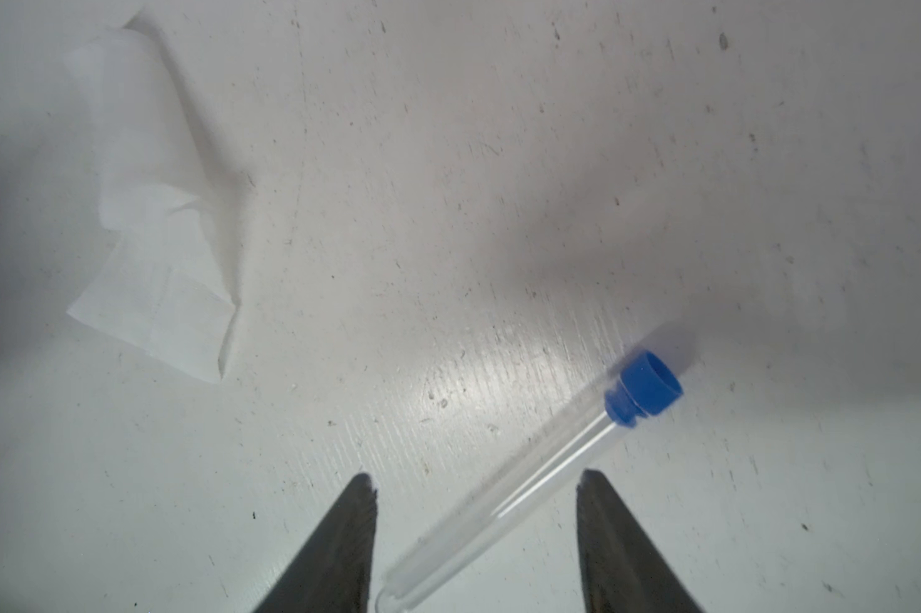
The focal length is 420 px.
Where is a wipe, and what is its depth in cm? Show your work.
Pixel: (159, 298)
Edge pixels: (149, 38), (151, 356)
Size in the image = √((151 − 149)² + (356 − 38)²) = 318 px
True size ≈ 13.3 cm
Distance = focal length × true size / size in the image = 420 × 13.3 / 318 = 17.6 cm
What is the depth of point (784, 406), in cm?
12.0
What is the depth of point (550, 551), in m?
0.153
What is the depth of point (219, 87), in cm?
16.3
